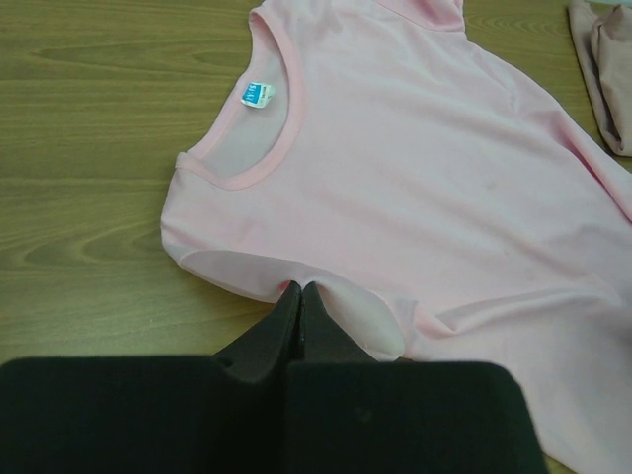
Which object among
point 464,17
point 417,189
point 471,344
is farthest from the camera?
point 464,17

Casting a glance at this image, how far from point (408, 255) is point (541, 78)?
0.33m

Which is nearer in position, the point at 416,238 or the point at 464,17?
the point at 416,238

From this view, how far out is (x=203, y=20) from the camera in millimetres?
361

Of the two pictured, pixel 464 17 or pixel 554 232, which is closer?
pixel 554 232

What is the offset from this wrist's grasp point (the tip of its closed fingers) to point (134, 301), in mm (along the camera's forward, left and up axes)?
(131, 128, -25)

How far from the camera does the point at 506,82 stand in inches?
18.29

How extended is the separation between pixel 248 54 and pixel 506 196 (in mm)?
304

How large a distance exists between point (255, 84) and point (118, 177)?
0.14 meters

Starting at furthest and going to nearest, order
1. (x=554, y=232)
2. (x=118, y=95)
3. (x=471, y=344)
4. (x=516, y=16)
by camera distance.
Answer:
(x=516, y=16) → (x=554, y=232) → (x=471, y=344) → (x=118, y=95)

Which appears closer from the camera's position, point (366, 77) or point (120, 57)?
point (120, 57)

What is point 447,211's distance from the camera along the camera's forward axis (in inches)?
15.26

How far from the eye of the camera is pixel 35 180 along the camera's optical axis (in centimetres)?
28.2

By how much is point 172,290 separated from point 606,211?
19.40 inches

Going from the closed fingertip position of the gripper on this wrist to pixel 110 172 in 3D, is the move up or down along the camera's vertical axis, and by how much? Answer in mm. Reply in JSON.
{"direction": "up", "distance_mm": 73}

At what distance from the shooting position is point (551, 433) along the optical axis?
0.35 meters

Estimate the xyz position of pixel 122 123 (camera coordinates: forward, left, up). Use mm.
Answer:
(312, 159, 96)

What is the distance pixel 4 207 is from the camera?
271mm

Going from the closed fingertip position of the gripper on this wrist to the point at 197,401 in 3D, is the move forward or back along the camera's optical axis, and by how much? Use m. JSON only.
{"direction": "back", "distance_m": 0.115}

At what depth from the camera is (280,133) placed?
1.160 ft

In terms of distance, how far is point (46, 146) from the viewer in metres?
0.29

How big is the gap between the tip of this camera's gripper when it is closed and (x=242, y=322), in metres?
0.17

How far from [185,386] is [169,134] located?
327 mm

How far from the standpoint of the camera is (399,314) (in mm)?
332

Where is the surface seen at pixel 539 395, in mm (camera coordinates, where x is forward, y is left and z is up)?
(363, -210, -146)

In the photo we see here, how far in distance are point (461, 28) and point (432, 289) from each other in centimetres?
30.7

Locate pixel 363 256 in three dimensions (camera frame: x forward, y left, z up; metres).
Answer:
(0.346, -0.040, -0.013)
